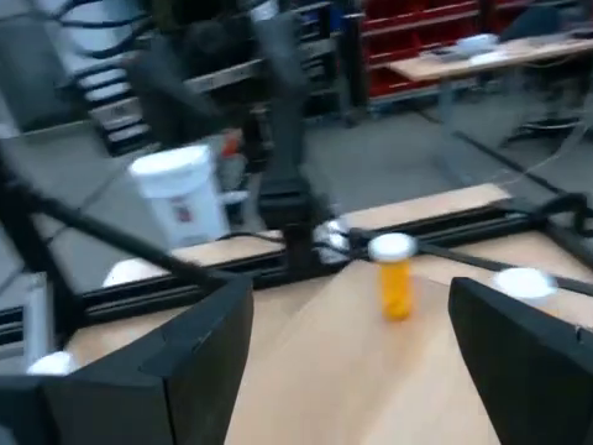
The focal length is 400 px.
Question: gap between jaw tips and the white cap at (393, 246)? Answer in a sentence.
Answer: From the end effector fingertips to the white cap at (393, 246) it is 16.5 centimeters.

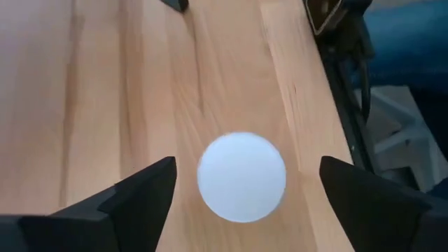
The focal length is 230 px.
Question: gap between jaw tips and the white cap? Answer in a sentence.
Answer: From the end effector fingertips to the white cap it is 0.5 centimeters.

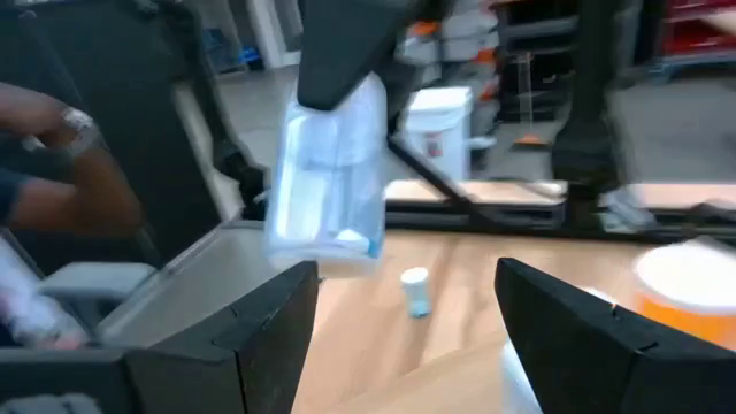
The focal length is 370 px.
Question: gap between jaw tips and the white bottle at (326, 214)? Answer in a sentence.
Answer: From the end effector fingertips to the white bottle at (326, 214) it is 3.2 centimeters.

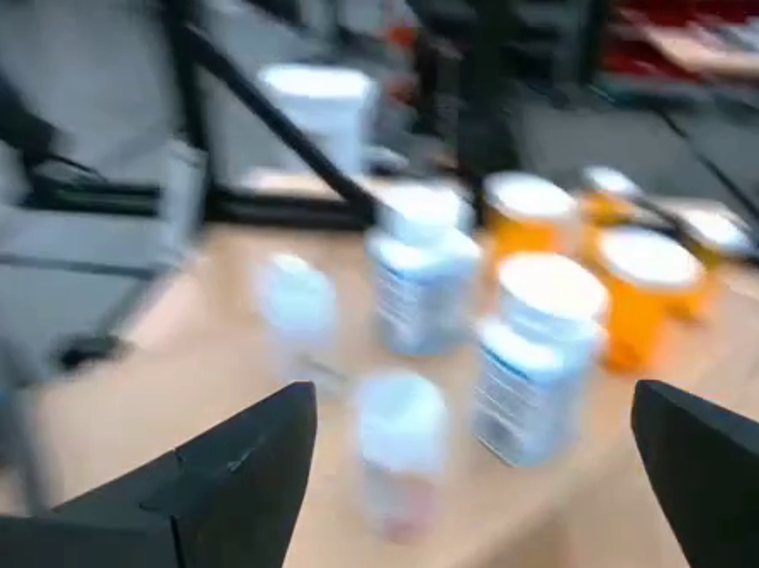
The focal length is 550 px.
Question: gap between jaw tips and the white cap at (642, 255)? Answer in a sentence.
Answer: From the end effector fingertips to the white cap at (642, 255) it is 19.7 centimeters.

